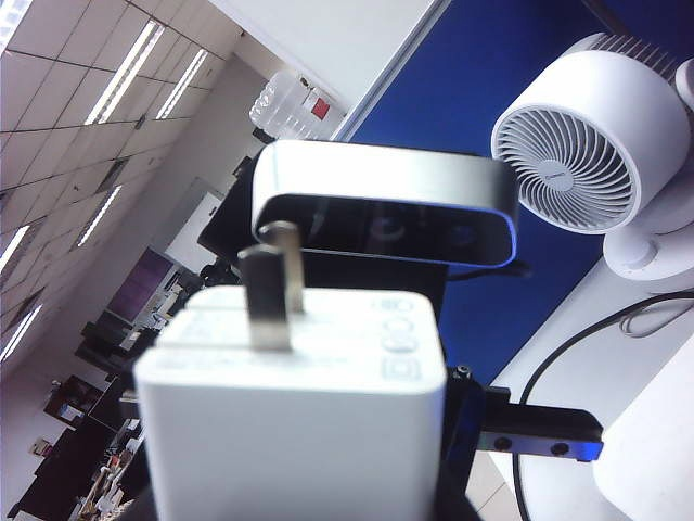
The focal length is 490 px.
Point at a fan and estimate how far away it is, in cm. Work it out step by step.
Pixel: (593, 140)
Edges: (592, 35), (592, 232)
Apparent size = 232 − 35 = 197 px
Physical size ≈ 22.0 cm
Depth = focal length × physical size ÷ apparent size = 490 × 22.0 ÷ 197 = 54.7 cm
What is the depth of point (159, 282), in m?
6.123
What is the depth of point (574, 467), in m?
0.551
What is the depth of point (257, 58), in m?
5.995
